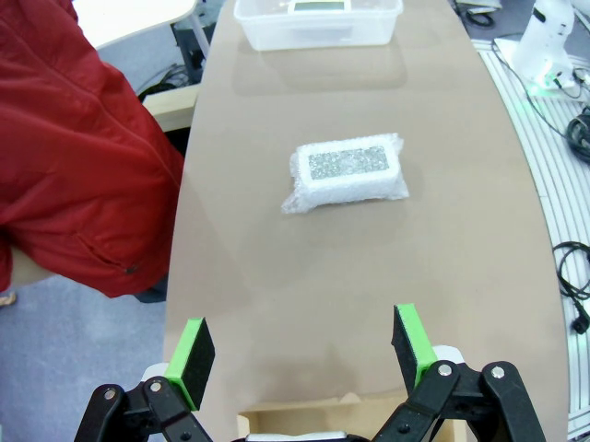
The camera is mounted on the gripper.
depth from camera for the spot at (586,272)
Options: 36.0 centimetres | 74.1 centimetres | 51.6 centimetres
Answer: 51.6 centimetres
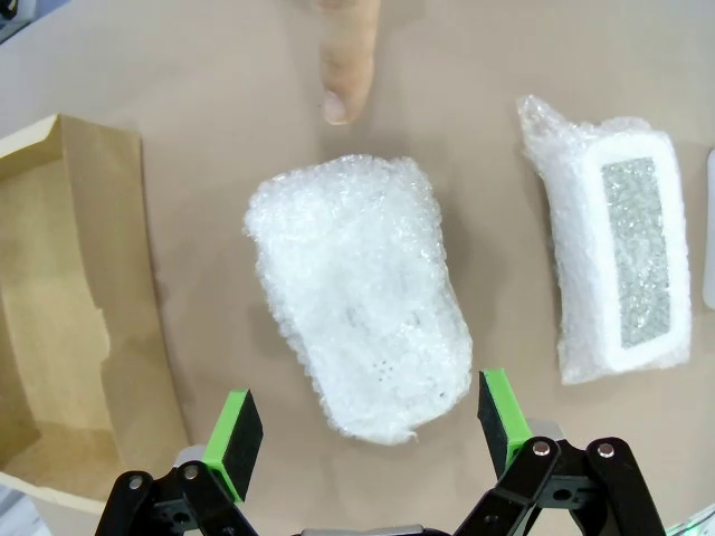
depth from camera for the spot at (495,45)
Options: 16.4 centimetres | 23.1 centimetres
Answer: 23.1 centimetres
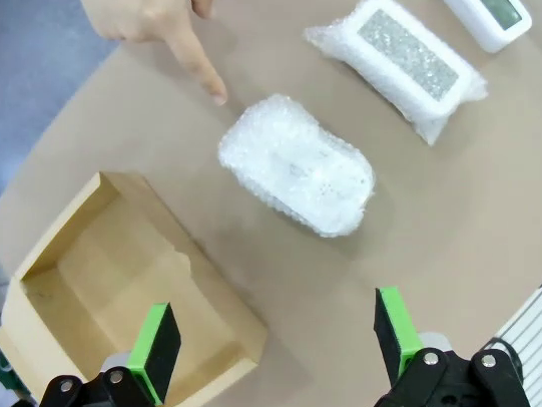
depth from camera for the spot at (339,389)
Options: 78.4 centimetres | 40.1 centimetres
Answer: 40.1 centimetres
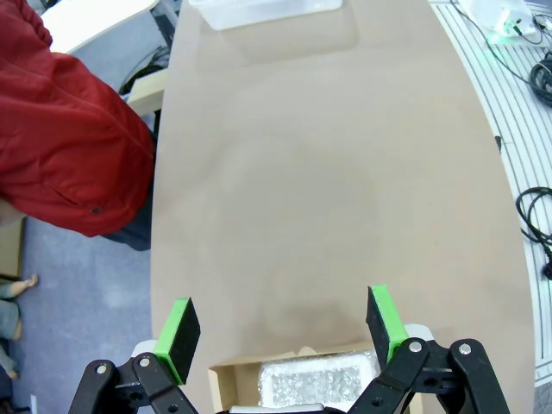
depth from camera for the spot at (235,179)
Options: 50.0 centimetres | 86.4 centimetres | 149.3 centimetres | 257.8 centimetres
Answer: 50.0 centimetres
